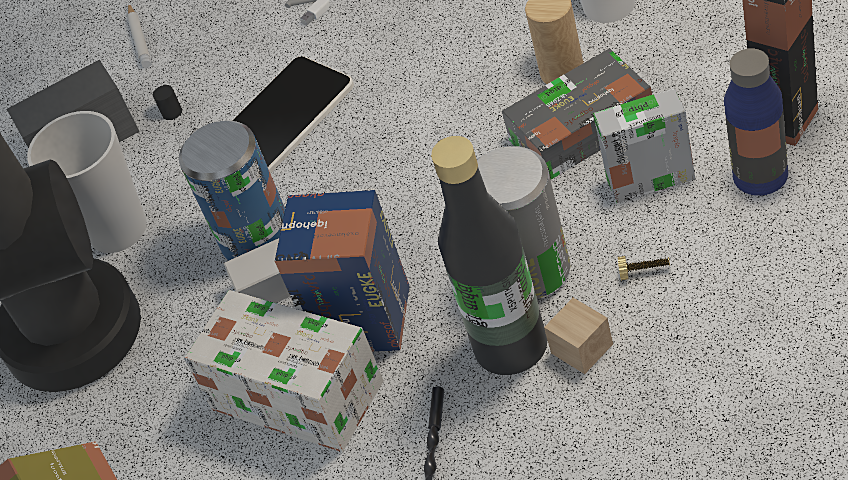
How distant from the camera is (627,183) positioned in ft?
4.655

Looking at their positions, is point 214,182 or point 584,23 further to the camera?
point 584,23

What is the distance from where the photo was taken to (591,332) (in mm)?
1312

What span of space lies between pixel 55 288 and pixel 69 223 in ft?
0.207

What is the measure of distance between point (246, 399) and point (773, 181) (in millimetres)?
463

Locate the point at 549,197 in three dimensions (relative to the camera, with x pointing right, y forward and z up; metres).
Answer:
(0.097, 1.319, 0.033)

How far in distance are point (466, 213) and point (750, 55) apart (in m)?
0.277

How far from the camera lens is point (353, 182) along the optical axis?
151.6 cm

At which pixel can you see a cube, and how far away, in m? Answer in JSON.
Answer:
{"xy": [578, 335], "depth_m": 1.313}

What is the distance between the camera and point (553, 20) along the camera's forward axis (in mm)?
1474

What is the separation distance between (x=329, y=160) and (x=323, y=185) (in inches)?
1.17

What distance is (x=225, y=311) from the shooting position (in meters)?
1.354

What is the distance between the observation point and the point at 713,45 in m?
1.528

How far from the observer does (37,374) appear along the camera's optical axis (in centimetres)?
141.4

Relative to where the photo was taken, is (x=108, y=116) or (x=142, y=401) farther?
(x=108, y=116)

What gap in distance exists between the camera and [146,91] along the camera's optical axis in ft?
5.424

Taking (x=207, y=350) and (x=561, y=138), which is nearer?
(x=207, y=350)

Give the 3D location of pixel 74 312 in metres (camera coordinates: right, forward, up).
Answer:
(-0.289, 1.409, -0.060)
